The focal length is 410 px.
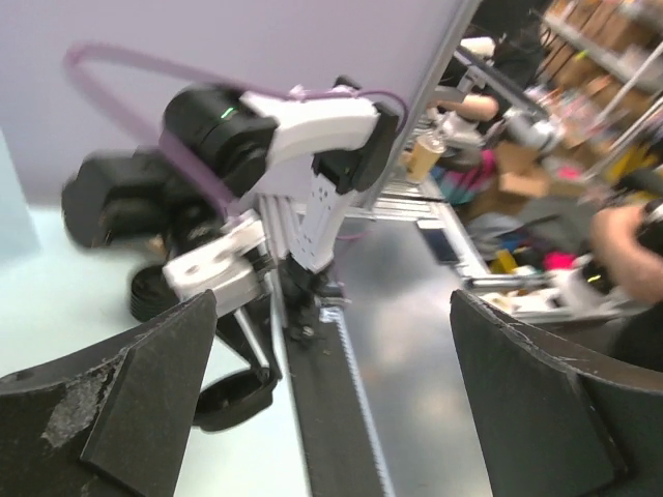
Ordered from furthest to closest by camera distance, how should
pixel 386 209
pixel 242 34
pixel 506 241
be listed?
pixel 506 241
pixel 386 209
pixel 242 34

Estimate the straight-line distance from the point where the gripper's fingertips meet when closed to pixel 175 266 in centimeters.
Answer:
15.5

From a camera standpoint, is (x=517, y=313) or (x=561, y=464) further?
(x=517, y=313)

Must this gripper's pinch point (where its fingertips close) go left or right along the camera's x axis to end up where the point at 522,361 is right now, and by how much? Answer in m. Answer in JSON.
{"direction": "right", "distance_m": 0.044}

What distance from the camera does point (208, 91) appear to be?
0.34 metres

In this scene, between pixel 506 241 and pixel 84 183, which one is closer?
pixel 84 183

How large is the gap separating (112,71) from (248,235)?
0.62m

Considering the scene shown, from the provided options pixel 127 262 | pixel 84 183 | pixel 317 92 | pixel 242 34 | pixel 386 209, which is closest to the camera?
pixel 84 183

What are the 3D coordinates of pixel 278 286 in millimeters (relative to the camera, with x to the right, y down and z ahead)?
(-119, 72, 844)

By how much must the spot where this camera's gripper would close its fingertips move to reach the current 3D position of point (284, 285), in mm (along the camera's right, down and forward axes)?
(-100, 50, 660)

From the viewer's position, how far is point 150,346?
0.10m

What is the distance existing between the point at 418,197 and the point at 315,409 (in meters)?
0.73

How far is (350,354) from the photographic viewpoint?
789 millimetres

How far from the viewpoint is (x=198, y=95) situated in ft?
1.08

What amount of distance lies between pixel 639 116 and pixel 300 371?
12.387 ft

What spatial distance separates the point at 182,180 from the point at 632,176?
2.78 meters

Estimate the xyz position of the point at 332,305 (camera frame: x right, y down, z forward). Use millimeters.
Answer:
(-7, 115, 854)

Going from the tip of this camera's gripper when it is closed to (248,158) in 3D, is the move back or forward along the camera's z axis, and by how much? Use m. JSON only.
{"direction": "forward", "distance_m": 0.178}

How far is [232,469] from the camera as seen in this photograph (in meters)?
0.60

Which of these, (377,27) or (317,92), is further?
(377,27)

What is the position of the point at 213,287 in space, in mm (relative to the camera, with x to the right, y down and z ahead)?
(-80, 24, 266)

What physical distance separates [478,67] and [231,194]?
0.86 meters

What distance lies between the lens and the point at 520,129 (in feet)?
9.43

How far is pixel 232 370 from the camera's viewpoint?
2.292 ft

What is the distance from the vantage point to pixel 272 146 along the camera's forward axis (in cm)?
36.2

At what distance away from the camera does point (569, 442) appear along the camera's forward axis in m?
0.07

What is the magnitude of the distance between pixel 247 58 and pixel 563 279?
0.94 metres
